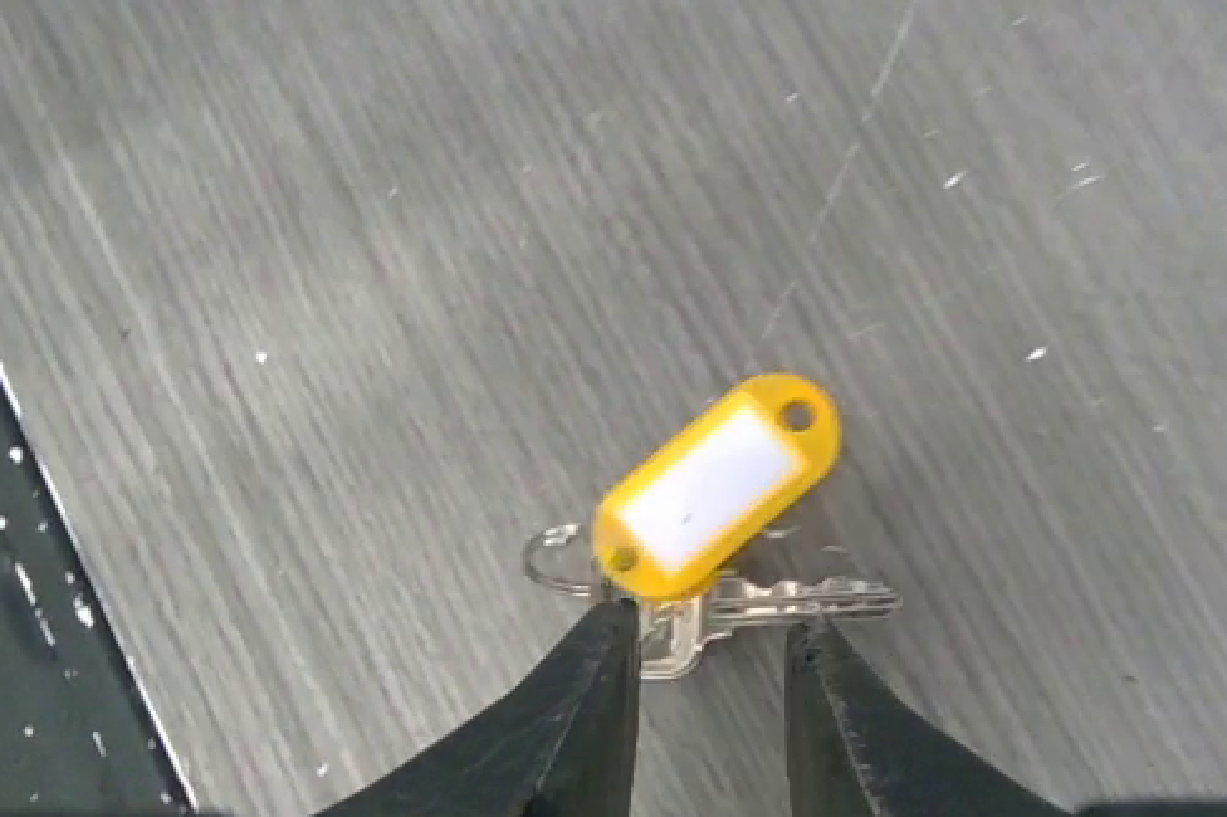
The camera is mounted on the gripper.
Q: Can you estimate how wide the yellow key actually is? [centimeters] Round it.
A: 2 cm.
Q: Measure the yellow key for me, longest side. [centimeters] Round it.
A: 5 cm.
